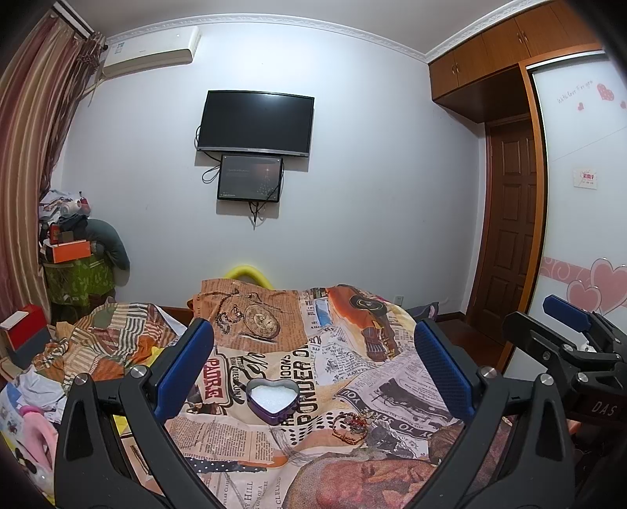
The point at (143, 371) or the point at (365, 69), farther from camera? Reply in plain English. Looks like the point at (365, 69).
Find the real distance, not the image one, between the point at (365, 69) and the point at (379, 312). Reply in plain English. Approximately 181.6 cm.
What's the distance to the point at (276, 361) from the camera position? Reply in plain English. About 51.0 cm.
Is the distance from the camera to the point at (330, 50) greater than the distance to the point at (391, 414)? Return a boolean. true
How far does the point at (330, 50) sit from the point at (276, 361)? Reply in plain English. It comes to 206.9 cm.
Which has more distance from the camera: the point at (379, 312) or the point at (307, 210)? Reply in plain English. Looks like the point at (307, 210).
